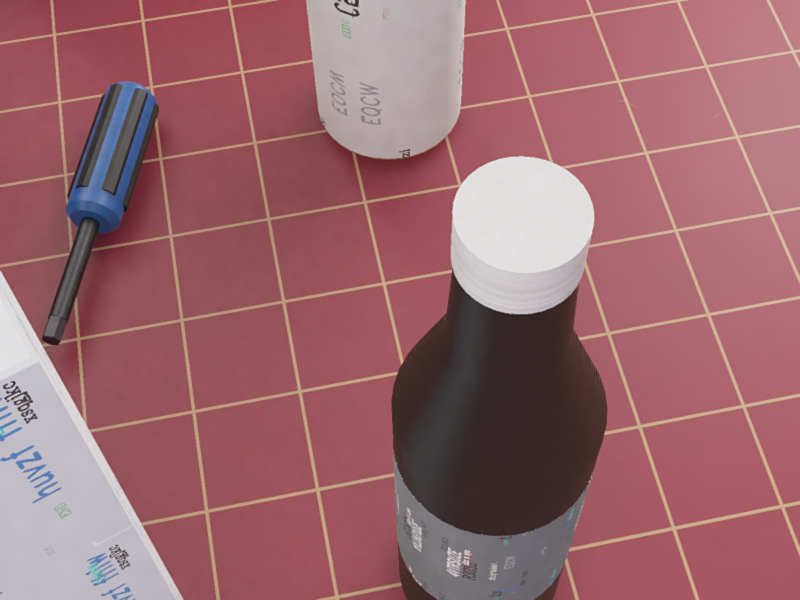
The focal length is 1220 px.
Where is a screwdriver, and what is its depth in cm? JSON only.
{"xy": [102, 185], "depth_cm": 52.2}
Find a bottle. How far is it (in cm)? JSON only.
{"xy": [500, 396], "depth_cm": 29.9}
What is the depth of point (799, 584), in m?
0.453
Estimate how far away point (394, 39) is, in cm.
48.4
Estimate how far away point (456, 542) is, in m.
0.356
